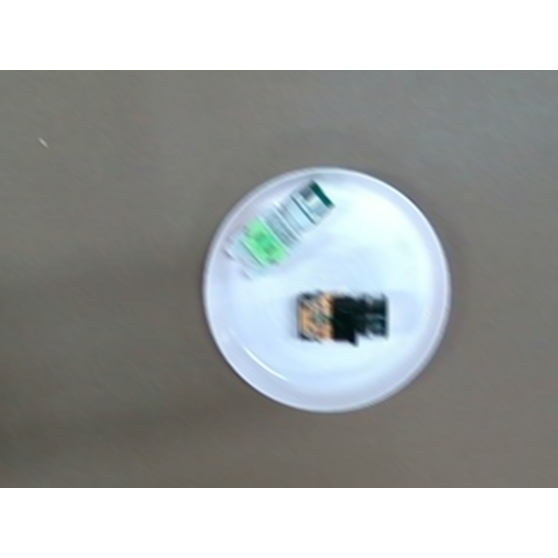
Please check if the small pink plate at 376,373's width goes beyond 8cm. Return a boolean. true
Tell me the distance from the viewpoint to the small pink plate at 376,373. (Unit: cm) 58.4cm
